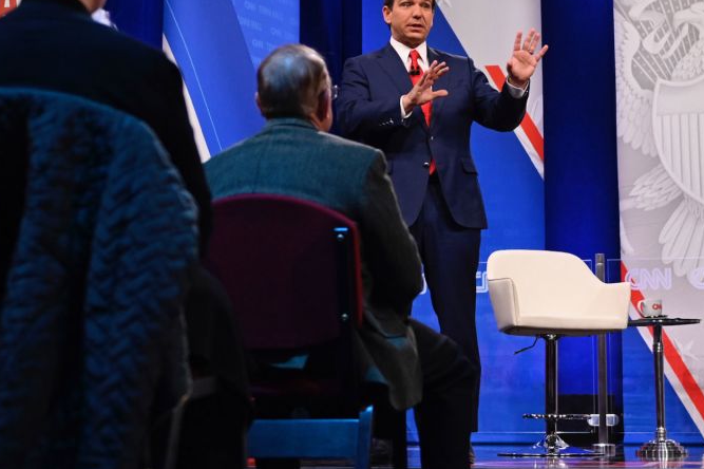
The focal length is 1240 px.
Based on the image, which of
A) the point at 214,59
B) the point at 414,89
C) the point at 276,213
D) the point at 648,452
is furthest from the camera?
the point at 214,59

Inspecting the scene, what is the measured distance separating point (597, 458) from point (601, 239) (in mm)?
2266

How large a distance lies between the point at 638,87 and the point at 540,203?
914 millimetres

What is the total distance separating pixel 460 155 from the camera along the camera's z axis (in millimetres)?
4755

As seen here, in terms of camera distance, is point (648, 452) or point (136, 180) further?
point (648, 452)

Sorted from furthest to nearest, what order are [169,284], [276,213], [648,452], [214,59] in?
[214,59] → [648,452] → [276,213] → [169,284]

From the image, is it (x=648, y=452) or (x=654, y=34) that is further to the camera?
(x=654, y=34)

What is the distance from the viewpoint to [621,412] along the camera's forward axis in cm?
713

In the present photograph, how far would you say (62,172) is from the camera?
1.66m

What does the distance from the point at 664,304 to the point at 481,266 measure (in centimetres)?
112

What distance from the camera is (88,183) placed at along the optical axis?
1.69 m

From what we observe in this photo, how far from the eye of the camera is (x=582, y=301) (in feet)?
19.6

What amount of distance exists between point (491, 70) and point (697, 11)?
130 cm

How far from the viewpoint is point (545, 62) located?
749 centimetres

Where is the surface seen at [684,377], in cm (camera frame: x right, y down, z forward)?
(192, 83, 715)

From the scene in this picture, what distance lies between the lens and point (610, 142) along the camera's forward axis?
7328 millimetres

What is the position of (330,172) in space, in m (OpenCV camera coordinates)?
(-0.05, -0.14, 2.90)

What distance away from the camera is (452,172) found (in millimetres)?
4695

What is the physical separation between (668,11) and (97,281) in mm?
6312

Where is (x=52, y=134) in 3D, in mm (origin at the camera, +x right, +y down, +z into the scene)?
(-394, -132, 1664)

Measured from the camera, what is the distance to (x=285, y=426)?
302cm

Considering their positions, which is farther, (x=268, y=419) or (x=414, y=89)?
(x=414, y=89)

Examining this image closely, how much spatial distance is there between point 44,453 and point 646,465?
3.33 metres
